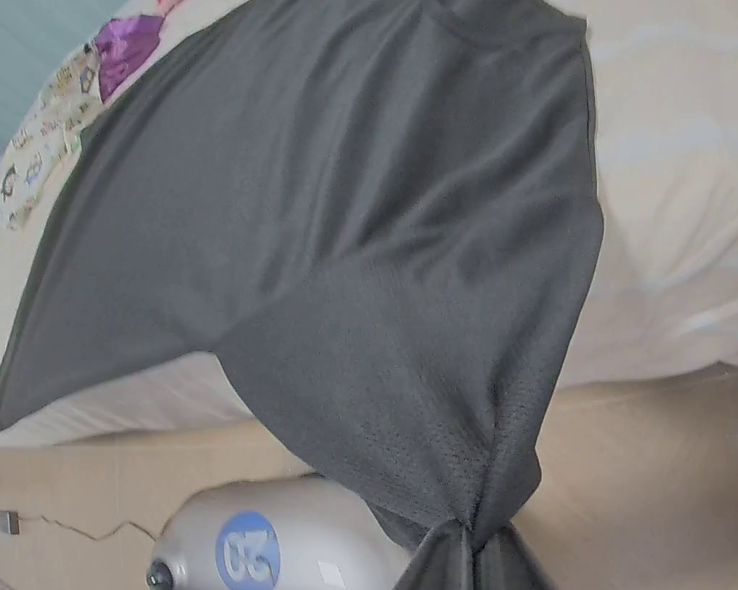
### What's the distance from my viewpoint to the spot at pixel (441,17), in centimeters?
19.4 cm

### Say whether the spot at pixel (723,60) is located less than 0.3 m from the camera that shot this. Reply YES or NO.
YES

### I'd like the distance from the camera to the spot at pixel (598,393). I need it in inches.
18.8 in

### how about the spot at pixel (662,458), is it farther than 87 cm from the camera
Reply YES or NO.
NO

